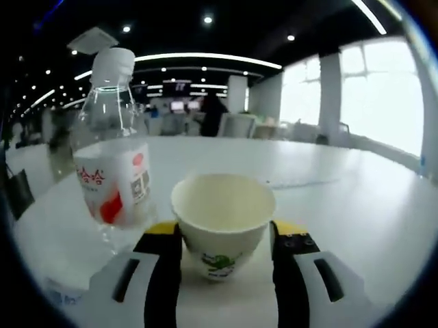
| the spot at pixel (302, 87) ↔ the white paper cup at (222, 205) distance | 152.6 inches |
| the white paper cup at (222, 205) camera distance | 4.7 inches |
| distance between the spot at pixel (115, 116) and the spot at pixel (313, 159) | 24.6 inches |
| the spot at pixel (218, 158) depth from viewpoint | 17.5 inches |
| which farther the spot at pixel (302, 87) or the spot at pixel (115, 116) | The spot at pixel (302, 87) |
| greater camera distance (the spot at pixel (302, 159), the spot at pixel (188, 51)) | The spot at pixel (188, 51) |
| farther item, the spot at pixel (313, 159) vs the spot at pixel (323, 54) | The spot at pixel (323, 54) |
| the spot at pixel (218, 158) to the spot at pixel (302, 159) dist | 12.6 inches |
